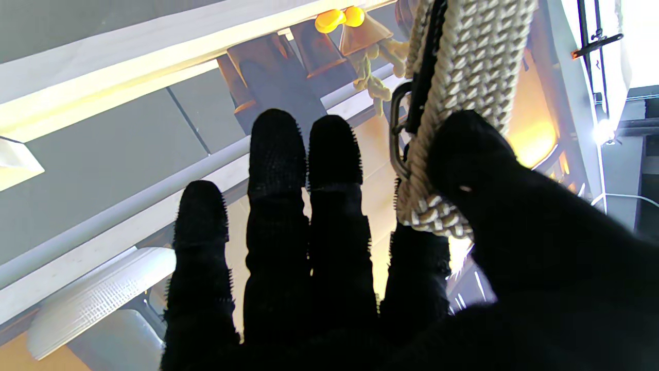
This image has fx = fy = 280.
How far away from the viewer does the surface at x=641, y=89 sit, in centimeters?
around 376.4 cm

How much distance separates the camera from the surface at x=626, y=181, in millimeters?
around 3295 mm

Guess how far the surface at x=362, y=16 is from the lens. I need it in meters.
around 0.443 m

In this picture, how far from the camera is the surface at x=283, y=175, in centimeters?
around 9.8 cm

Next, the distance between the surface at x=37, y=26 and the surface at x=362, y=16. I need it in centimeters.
around 39.4 cm

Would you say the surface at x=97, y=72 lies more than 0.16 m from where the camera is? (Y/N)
Y

